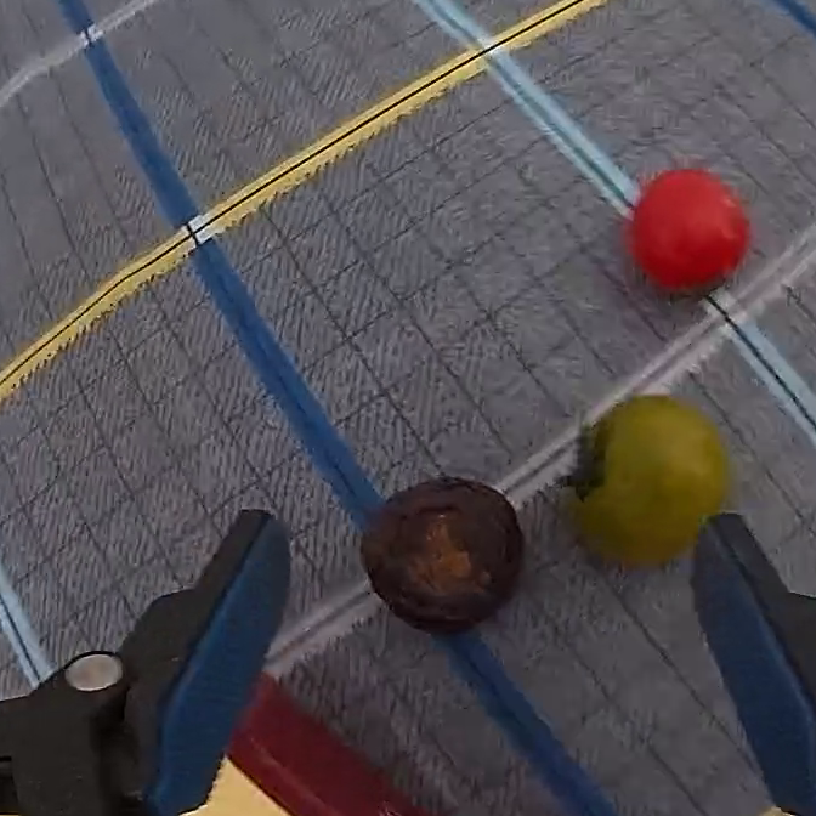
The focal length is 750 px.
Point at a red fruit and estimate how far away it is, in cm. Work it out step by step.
Position in the image: (689, 228)
Endpoints: (652, 177), (721, 284)
Apparent span = sqrt((721 - 652)**2 + (284 - 177)**2) = 127 px
Physical span ~ 3.1 cm
Depth = focal length * physical span / apparent span = 750 * 3.1 / 127 = 18.3 cm
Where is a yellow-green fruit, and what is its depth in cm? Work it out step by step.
Position in the image: (652, 477)
Endpoints: (589, 550), (699, 412)
Apparent span = sqrt((699 - 589)**2 + (550 - 412)**2) = 176 px
Physical span ~ 3.7 cm
Depth = focal length * physical span / apparent span = 750 * 3.7 / 176 = 15.8 cm
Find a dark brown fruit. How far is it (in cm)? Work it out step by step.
Position in the image: (443, 556)
Endpoints: (372, 586), (520, 525)
Apparent span = sqrt((520 - 372)**2 + (586 - 525)**2) = 160 px
Physical span ~ 3.4 cm
Depth = focal length * physical span / apparent span = 750 * 3.4 / 160 = 15.9 cm
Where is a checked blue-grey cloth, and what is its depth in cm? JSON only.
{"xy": [364, 52], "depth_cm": 22.5}
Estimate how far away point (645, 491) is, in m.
0.14
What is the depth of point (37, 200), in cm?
20.9
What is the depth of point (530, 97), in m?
0.22
